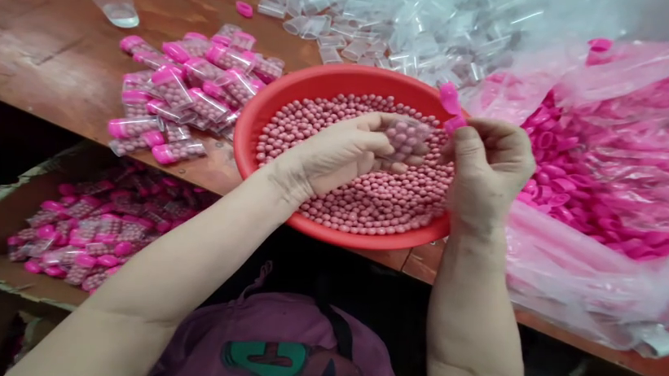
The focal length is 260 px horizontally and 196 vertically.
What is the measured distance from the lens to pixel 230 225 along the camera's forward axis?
0.21 meters

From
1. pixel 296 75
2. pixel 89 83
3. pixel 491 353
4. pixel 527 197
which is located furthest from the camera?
pixel 527 197

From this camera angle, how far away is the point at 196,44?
395mm

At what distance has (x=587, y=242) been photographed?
423mm

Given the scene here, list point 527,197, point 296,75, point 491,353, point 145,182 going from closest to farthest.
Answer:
point 491,353, point 296,75, point 527,197, point 145,182

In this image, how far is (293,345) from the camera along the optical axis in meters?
0.24

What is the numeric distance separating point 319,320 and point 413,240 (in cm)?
20.1

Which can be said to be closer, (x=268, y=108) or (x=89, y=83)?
(x=268, y=108)

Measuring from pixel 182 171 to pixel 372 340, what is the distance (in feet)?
1.49

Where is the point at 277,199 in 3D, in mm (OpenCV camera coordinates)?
(-52, 13, 227)

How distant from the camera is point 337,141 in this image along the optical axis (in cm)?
21.9

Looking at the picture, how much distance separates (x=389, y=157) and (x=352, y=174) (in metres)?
0.04

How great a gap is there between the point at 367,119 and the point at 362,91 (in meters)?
0.18

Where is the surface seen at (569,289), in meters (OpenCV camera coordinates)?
(0.322, 0.186, 0.376)

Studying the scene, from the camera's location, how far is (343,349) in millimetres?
306

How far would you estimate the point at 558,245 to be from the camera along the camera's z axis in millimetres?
424

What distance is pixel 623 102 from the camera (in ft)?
1.56

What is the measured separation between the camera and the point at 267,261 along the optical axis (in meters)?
0.47

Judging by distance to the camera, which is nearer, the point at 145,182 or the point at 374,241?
the point at 374,241

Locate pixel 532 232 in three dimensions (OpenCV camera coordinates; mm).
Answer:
(312, 96, 437)

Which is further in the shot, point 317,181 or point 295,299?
point 295,299

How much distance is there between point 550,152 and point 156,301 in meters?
0.67

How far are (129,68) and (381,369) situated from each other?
0.72 metres
